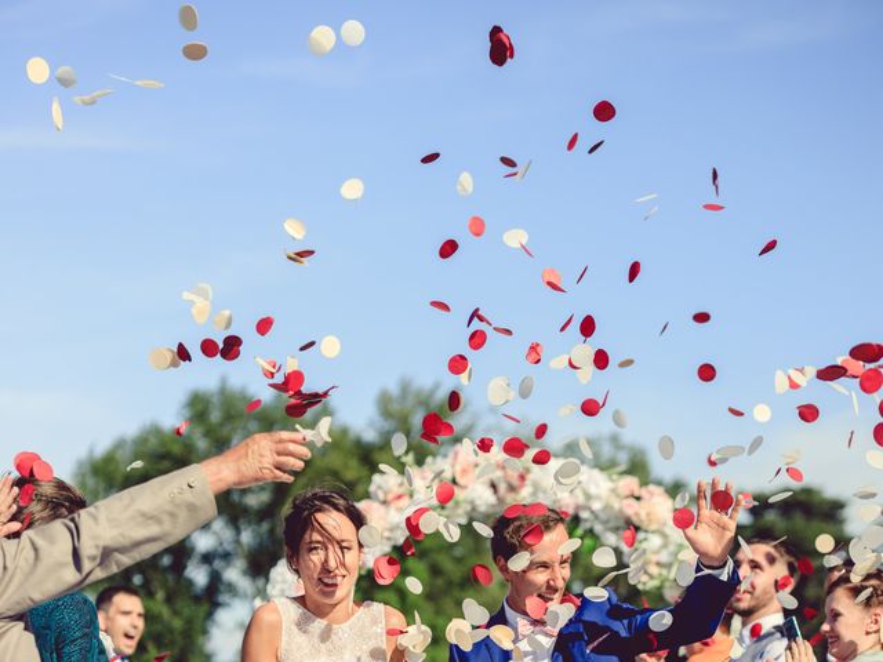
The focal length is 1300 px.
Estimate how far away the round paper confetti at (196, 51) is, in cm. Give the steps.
Edge pixels: (181, 51), (208, 51)
True size ≈ 9.7 cm
Size in the image = 208 − 181 = 27 px
Distance from the camera = focal length × true size ÷ size in the image = 1300 × 9.7 ÷ 27 = 467.0 cm
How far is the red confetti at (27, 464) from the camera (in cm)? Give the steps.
Edge pixels: (13, 458), (40, 458)
True size ≈ 9.9 cm
Size in the image = 40 − 13 = 27 px
Distance from the camera = focal length × true size ÷ size in the image = 1300 × 9.9 ÷ 27 = 476.7 cm
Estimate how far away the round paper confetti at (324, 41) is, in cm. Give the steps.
Edge pixels: (322, 24), (322, 55)
True size ≈ 11.5 cm
Size in the image = 55 − 24 = 31 px
Distance from the camera = focal length × true size ÷ size in the image = 1300 × 11.5 ÷ 31 = 482.3 cm
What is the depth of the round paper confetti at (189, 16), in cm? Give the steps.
Edge pixels: (188, 3), (188, 31)
True size ≈ 10.0 cm
Size in the image = 31 − 3 = 28 px
Distance from the camera = focal length × true size ÷ size in the image = 1300 × 10.0 ÷ 28 = 464.3 cm
